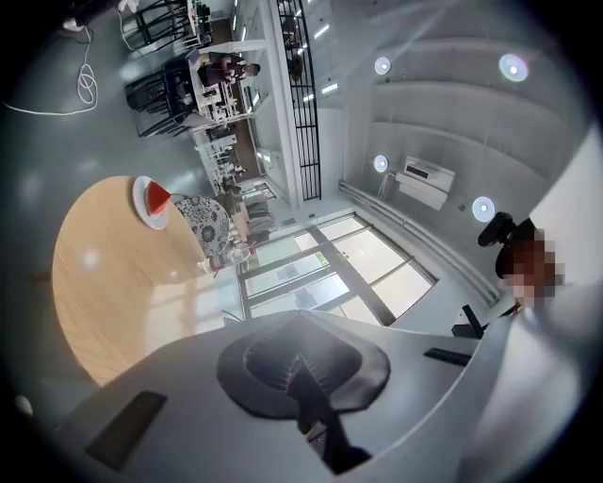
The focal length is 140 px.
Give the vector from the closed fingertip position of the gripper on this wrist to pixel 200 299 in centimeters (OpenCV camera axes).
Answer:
(-33.2, 13.7, 28.2)

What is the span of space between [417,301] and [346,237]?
7.836ft

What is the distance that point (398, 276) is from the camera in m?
2.897

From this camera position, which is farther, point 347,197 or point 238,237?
point 347,197

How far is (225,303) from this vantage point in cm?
281.5

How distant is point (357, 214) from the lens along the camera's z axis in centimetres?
459.8

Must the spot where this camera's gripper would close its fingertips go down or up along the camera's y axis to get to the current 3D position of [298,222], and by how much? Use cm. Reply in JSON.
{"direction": "up", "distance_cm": 62.1}

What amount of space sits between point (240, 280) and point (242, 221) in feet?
4.757

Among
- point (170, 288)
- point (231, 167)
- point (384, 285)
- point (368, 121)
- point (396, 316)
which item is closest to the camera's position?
point (170, 288)

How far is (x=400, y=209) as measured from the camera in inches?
142.54

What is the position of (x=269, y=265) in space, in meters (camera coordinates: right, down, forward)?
(-0.743, 0.607, 3.509)

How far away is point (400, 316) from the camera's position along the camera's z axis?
212.5 cm

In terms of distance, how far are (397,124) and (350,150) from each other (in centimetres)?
177.2

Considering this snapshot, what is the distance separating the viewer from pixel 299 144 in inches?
150.21

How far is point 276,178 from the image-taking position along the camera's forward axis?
5.334 metres

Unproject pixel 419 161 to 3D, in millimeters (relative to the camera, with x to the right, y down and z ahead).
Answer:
(2922, -1939, 2579)

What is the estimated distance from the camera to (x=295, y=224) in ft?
13.322

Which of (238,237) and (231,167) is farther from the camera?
(231,167)

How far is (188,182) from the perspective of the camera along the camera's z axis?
2.129 meters

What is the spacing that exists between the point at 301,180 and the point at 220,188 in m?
3.144

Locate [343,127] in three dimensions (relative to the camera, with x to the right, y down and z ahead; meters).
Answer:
(1.469, -3.805, 3.911)

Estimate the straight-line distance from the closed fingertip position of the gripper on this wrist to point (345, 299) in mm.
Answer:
2974

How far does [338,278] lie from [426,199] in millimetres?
3008

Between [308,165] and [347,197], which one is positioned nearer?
[308,165]

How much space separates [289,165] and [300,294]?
139.61 inches

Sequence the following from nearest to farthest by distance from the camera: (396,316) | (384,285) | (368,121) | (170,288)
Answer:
1. (170,288)
2. (396,316)
3. (384,285)
4. (368,121)

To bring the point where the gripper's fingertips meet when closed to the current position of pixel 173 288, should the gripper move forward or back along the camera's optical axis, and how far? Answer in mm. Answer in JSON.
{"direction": "forward", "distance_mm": 170}
